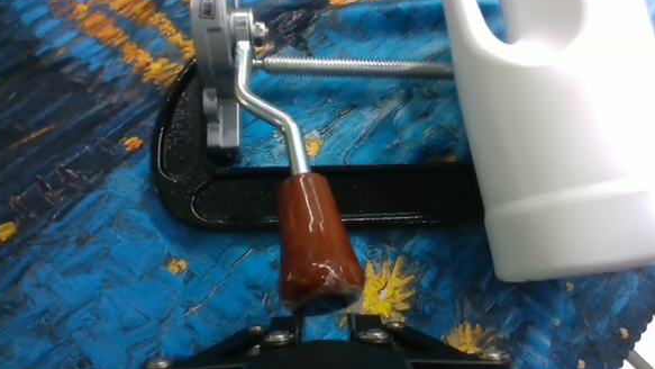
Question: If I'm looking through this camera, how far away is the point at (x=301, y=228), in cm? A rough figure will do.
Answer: 24 centimetres

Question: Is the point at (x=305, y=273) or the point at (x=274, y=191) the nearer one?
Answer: the point at (x=305, y=273)

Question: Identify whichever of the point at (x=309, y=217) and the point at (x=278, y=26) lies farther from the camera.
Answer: the point at (x=278, y=26)

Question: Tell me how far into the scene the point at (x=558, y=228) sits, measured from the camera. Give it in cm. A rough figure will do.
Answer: 27 centimetres

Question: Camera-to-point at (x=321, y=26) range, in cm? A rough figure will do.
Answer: 42 centimetres

